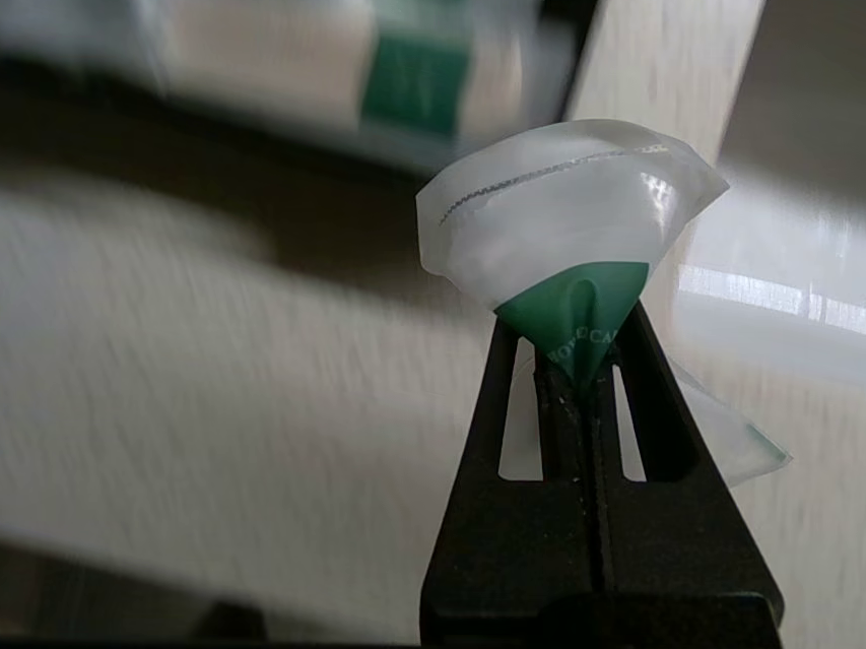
Q1. From the camera's view, to catch the green square label at pixel x=417, y=69 before it topples sideways into the taller white packet at pixel x=553, y=216, put the support on its right or left side?
A1. right

Q2. If a gradient fades the image to black at its top edge, which of the green square label at pixel x=417, y=69 or the taller white packet at pixel x=553, y=216 would be dimmed more?
A2. the green square label

Q3. Reading this image like a line of English text, which would you reach first, the green square label at pixel x=417, y=69 or the taller white packet at pixel x=553, y=216?
A3. the green square label

Q4. If the image is revealed gradually from the bottom up, which of the green square label at pixel x=417, y=69 or the taller white packet at pixel x=553, y=216 appears first?
A4. the taller white packet

